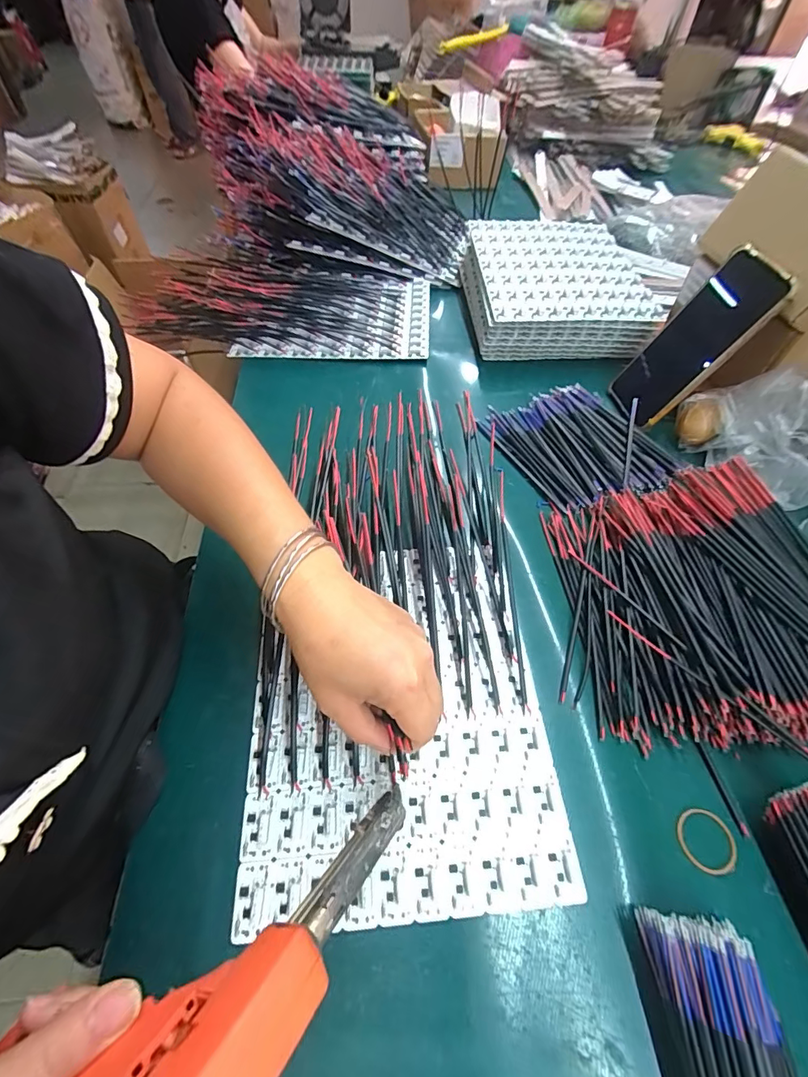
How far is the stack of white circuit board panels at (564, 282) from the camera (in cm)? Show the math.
Edge pixels: (465, 300), (668, 300)
True size: about 27.0 cm
Size in pixels = 668 - 465 = 203 px
Focal length: about 440 px
Depth = focal length * true size / size in pixels = 440 * 27.0 / 203 = 58.5 cm
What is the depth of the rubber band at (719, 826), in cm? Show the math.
Edge pixels: (706, 809), (706, 875)
True size: about 4.0 cm
Size in pixels = 875 - 809 = 66 px
Depth = focal length * true size / size in pixels = 440 * 4.0 / 66 = 26.7 cm
